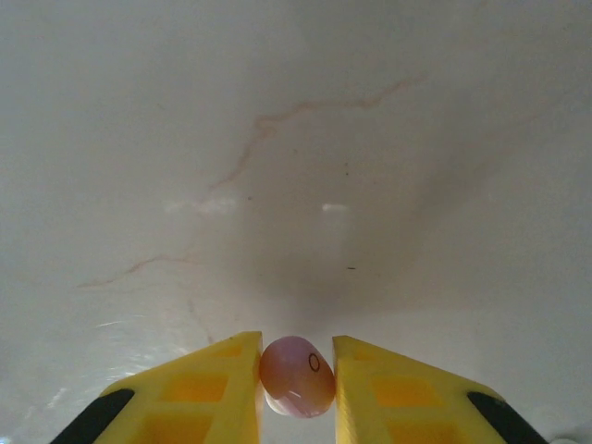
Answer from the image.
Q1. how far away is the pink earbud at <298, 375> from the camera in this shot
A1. The depth is 8.7 centimetres.

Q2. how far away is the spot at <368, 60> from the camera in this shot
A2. The depth is 6.4 centimetres.

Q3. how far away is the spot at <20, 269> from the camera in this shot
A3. The depth is 11.1 centimetres.

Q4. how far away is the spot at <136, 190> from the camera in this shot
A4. The depth is 8.7 centimetres.

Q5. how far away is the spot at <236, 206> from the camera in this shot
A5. The depth is 8.6 centimetres.

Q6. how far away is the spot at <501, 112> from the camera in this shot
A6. The depth is 6.5 centimetres.

